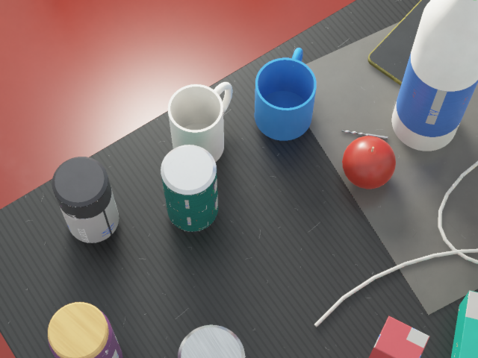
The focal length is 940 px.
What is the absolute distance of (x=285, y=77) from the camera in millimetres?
1259

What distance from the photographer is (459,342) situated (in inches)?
43.21

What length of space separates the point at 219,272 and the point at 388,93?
348 millimetres

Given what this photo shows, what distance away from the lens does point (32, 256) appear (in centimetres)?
119.2

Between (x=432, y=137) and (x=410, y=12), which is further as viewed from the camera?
(x=410, y=12)

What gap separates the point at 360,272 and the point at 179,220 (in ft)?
0.777

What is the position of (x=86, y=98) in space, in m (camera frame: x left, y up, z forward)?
(0.358, 0.188, 2.205)

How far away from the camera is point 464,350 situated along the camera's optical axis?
108.1 centimetres

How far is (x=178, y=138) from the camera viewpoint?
1187 mm

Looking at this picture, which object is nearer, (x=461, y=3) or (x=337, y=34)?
(x=461, y=3)

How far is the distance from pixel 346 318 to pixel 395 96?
0.326 m

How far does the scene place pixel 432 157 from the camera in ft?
4.107

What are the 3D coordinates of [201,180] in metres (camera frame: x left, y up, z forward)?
(0.044, -0.002, 1.104)

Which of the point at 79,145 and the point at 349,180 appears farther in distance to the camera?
the point at 79,145

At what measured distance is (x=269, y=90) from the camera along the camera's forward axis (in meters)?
1.282

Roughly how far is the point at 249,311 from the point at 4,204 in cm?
107.5

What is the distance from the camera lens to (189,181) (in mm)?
1103
